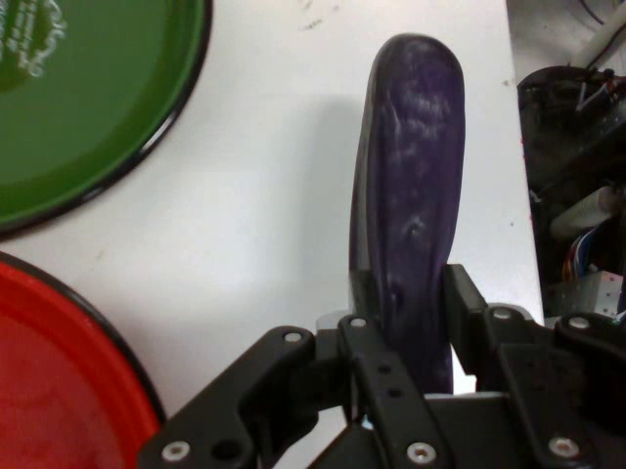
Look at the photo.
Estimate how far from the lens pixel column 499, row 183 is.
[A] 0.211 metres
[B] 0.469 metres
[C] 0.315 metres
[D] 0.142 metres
C
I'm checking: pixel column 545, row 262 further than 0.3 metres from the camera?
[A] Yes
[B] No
A
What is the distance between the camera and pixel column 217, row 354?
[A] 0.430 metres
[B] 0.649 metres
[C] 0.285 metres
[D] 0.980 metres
C
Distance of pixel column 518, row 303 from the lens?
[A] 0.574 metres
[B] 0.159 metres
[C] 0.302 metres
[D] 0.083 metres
C
